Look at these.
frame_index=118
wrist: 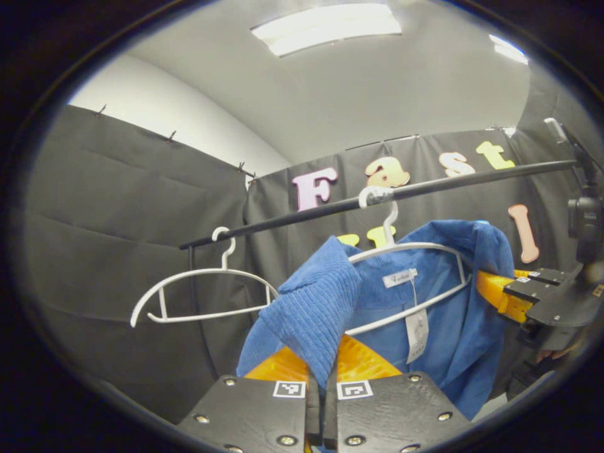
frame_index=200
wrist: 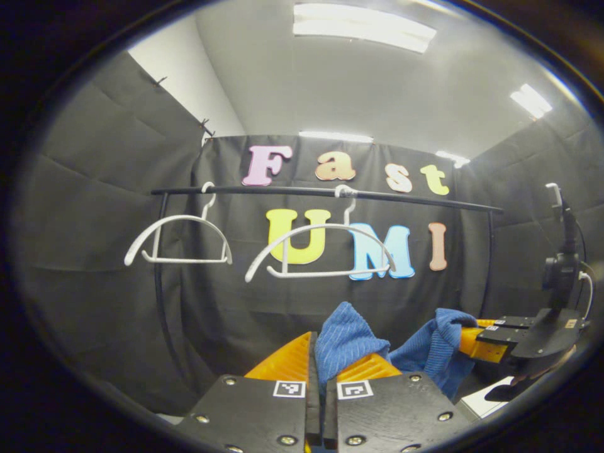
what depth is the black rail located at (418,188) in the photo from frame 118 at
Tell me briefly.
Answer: About 9.4in.
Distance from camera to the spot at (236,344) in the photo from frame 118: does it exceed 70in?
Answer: no
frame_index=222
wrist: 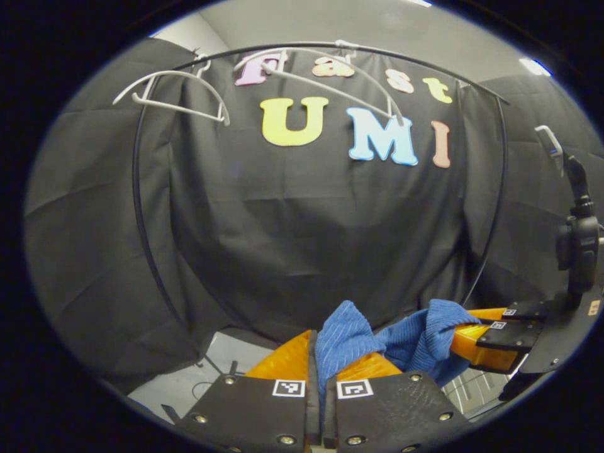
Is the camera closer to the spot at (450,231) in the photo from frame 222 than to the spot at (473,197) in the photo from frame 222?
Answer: no
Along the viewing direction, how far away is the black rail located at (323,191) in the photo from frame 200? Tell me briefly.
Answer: 16.0in or so.
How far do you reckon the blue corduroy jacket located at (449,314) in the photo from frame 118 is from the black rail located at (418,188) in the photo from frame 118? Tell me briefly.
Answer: ~8.3in
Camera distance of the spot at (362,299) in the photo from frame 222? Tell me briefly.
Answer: Estimated at 33.4in.
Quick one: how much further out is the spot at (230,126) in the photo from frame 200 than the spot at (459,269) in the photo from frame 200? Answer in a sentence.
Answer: The spot at (230,126) in the photo from frame 200 is farther by 53.5in.
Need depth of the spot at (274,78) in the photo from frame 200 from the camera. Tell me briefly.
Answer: 65.5in from the camera.
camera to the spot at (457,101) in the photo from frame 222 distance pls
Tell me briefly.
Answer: Roughly 21.4in from the viewpoint.
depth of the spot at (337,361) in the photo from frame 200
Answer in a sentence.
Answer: That's 3.5in.
